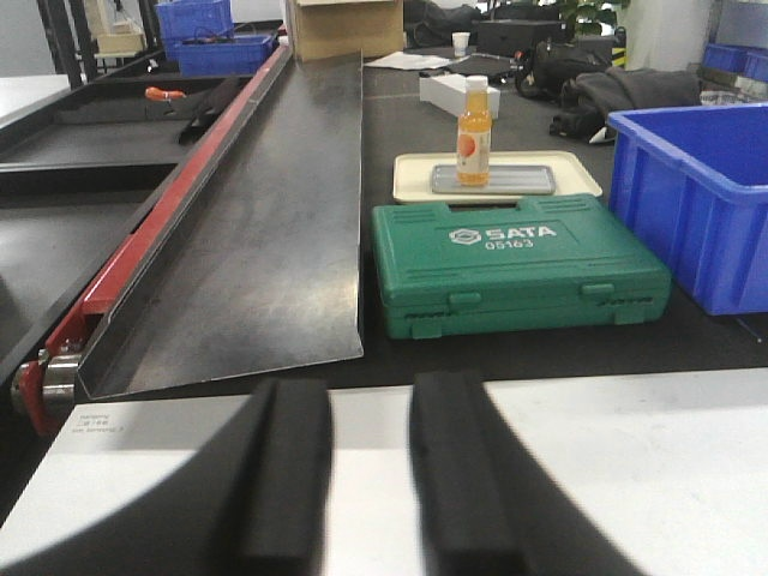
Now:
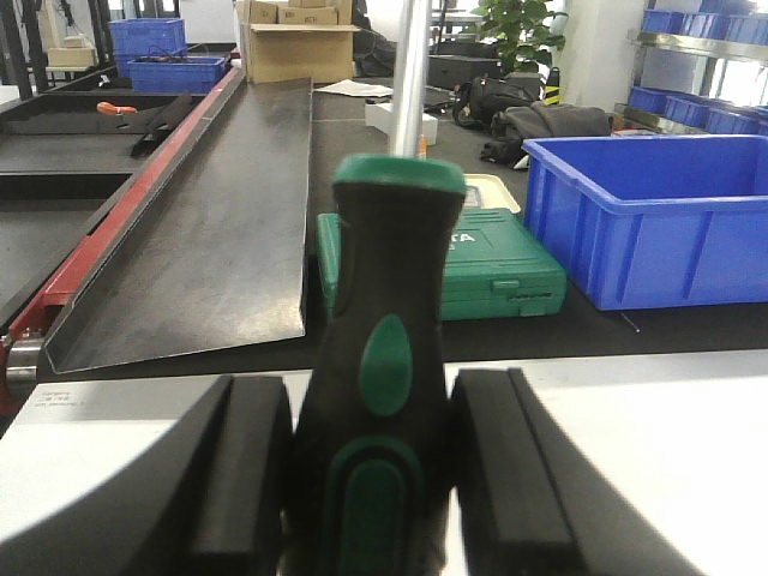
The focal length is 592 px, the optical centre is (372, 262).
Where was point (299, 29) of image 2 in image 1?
[346, 2]
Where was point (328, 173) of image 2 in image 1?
[381, 156]
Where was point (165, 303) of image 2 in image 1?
[208, 313]
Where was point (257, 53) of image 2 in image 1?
[304, 29]
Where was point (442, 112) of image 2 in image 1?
[502, 82]
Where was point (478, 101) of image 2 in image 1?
[543, 68]
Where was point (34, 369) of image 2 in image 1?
[71, 388]
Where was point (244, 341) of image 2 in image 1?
[294, 362]
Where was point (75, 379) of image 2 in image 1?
[114, 401]
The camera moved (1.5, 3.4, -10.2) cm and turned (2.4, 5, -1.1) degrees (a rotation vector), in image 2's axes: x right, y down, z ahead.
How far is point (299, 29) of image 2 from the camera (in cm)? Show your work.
Match in image 1: (346, 2)
Lens distortion: small
With the camera's turn undone = (346, 2) rotated by (-2.4, -5, 1.1) degrees = (300, 28)
Shift in x = 300 − 299 = 1 px, too small to triangulate
Depth ≈ 244.6 cm
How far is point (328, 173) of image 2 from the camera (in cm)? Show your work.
Match in image 1: (381, 156)
Lens distortion: small
With the camera's turn undone = (381, 156) rotated by (-2.4, -5, 1.1) degrees = (331, 181)
Shift in y = 181 − 173 = 8 px, too small to triangulate
Depth ≈ 145.4 cm
